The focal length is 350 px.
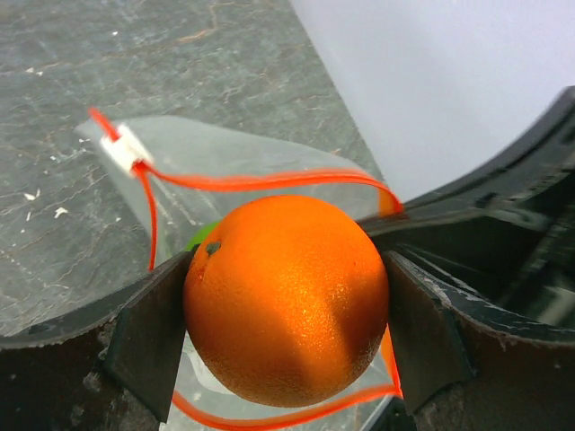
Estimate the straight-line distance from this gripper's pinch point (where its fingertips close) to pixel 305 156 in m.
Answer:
0.390

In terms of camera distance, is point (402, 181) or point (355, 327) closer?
point (355, 327)

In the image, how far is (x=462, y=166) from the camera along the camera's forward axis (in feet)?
1.900

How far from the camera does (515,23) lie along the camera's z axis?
0.482 meters

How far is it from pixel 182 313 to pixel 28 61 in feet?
1.121

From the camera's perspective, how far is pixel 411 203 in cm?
16.4

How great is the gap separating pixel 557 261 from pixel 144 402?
0.451 feet

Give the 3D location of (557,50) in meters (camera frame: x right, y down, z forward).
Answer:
(0.352, -0.219, 0.462)

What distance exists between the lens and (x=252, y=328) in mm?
101

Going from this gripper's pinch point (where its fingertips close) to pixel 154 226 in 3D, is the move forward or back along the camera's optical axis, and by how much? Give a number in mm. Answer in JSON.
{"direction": "forward", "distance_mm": 197}

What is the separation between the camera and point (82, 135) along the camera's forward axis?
1.096ft

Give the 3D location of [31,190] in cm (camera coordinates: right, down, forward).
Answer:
(-22.0, -2.0, 29.2)

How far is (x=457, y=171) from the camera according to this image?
58.5 centimetres

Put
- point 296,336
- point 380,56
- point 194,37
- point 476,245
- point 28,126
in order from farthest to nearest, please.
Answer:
1. point 380,56
2. point 194,37
3. point 28,126
4. point 476,245
5. point 296,336

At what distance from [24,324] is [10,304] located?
0.018m

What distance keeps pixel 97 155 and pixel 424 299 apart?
1.105 feet

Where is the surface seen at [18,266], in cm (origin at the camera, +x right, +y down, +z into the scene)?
(-21.3, 4.0, 26.8)

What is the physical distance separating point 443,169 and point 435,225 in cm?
50.3

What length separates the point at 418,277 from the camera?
0.112 meters

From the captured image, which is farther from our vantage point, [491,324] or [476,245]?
[476,245]

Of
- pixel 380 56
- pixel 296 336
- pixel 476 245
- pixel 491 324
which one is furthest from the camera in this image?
pixel 380 56

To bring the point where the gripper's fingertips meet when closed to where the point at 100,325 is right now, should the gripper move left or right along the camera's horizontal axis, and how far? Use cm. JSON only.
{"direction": "left", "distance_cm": 4.0}

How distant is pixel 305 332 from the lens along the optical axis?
0.102 metres

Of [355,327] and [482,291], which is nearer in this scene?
[355,327]

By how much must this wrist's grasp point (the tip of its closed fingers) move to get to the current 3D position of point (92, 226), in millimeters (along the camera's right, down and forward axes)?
(-176, -9, 162)

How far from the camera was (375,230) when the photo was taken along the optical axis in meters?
0.164

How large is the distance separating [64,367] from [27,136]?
1.059 ft
